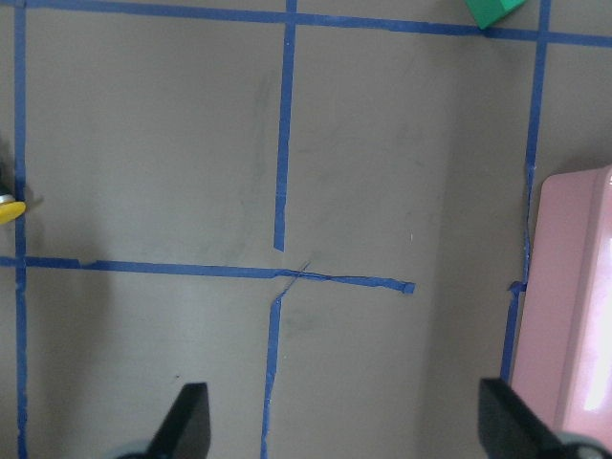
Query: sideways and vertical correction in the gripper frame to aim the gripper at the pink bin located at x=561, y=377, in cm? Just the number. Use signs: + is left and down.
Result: -19.7, 8.5
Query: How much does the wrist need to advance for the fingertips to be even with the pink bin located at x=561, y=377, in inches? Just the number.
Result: 7.9
